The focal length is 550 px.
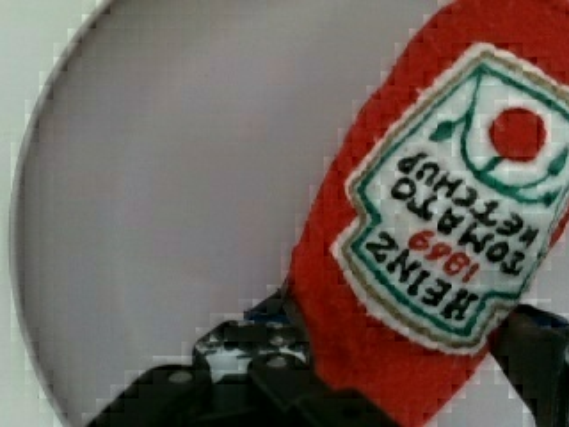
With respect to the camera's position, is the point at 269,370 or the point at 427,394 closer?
the point at 269,370

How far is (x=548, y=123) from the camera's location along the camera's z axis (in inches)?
4.82

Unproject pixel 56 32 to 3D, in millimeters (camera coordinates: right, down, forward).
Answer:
(-74, -59, 178)

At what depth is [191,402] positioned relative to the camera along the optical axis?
3.76 inches

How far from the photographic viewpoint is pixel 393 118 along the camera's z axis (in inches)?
4.99

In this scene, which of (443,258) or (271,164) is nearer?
(443,258)

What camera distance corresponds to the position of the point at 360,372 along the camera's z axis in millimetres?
142

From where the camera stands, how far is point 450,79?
4.82 inches

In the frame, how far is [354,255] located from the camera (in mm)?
133

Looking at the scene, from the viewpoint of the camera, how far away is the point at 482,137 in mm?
123

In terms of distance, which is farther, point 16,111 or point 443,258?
point 16,111

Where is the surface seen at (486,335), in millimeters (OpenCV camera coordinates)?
(51, 31, 140)

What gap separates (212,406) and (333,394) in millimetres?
26

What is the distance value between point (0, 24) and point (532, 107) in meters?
0.16

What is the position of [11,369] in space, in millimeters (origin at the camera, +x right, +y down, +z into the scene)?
(-93, 53, 188)

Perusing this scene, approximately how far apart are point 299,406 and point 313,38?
0.423 ft

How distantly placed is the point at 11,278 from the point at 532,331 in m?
0.16

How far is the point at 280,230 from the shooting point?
187mm

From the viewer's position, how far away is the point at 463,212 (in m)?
0.13

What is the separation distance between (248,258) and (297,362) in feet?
0.27
